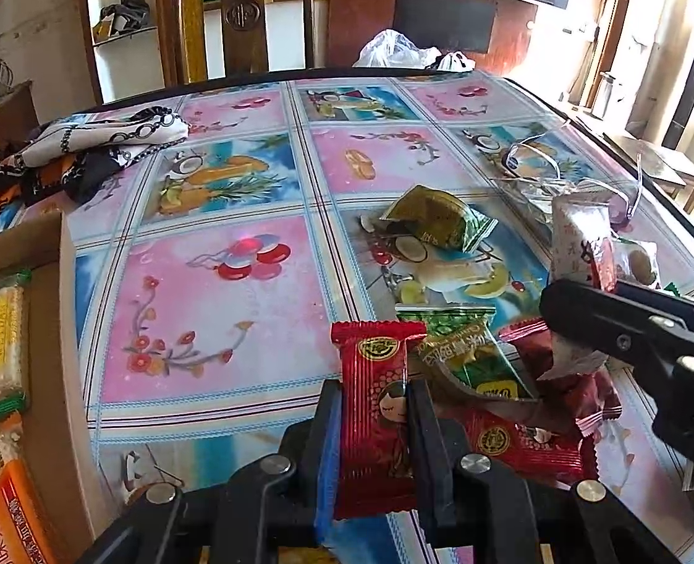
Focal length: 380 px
What distance is there between pixel column 461, row 91 and the cardboard box at column 62, row 308 in cm? A rough figure will do. Leave out the unit. 53
Tell me the distance from the viewpoint to pixel column 461, row 91. [cm] A rough figure will do. Leave out the unit. 48
Report the depth value at the cardboard box at column 62, row 308. [cm] A rough figure will do. Leave out the unit. 16
i need the depth for the red snack packet at column 377, row 388
[cm] A rough figure will do. Leave out the unit. 11
Give the depth of pixel column 292, row 107 relative to the camera. [cm] A rough figure will do. Leave out the unit. 41
Looking at this photo, what's the depth of the dark green packet at column 433, row 221 in cm? A rough figure will do. Leave out the unit. 24
